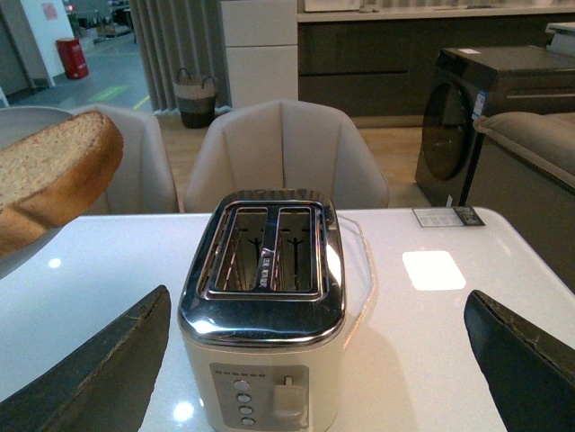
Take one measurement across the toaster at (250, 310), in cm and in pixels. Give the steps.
Actual size ≈ 14.5 cm
Endpoints: (178, 310), (347, 310)
Size in pixels = 347 - 178 = 169 px
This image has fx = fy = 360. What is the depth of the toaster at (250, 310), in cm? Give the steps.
Distance = focal length × actual size / size in pixels = 360 × 14.5 / 169 = 30.9 cm
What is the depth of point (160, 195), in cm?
88.5
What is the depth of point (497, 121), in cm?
146.7
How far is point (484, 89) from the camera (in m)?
1.56
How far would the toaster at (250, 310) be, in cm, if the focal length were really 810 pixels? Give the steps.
Distance = focal length × actual size / size in pixels = 810 × 14.5 / 169 = 69.5 cm
